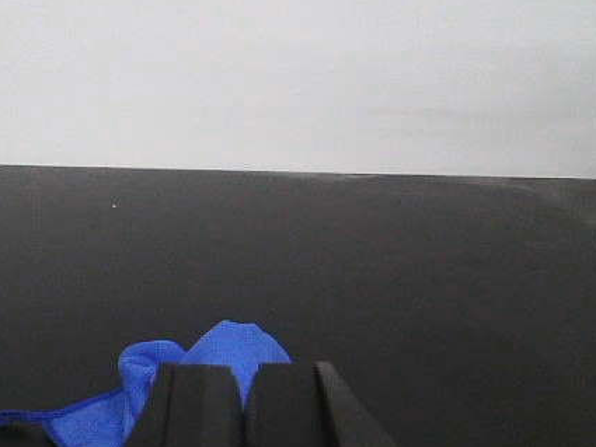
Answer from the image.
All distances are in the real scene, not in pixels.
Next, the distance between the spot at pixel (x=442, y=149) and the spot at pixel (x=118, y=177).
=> Roughly 381 mm in a straight line.
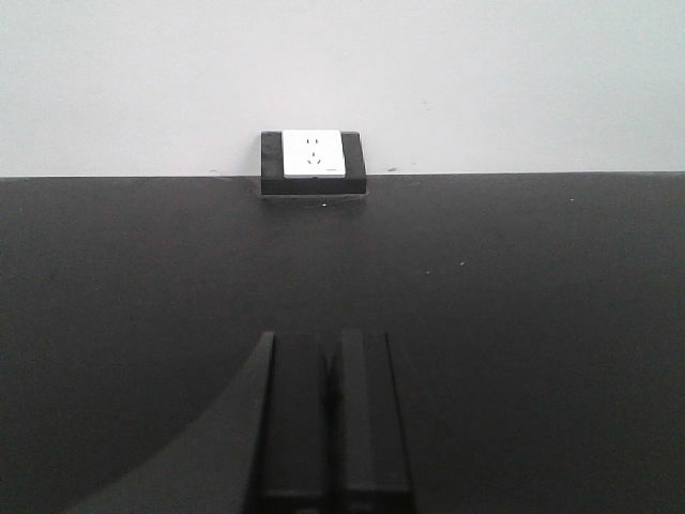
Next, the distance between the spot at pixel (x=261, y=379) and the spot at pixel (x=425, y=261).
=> Roughly 474 mm in a straight line.
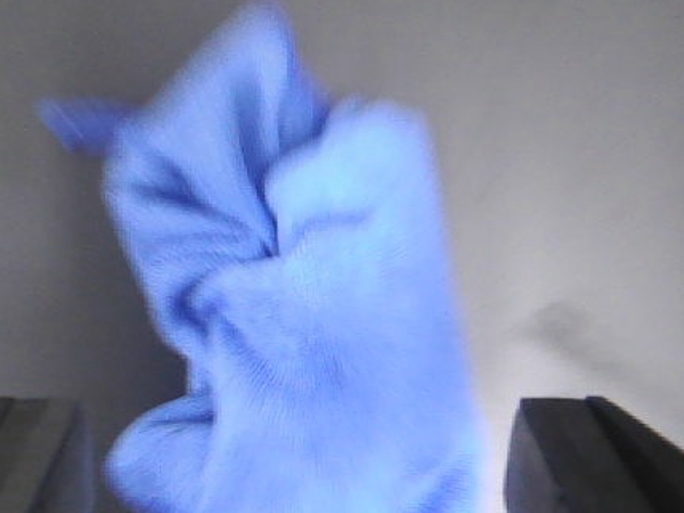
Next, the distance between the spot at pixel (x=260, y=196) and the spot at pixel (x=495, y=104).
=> Roughly 68 mm in a straight line.
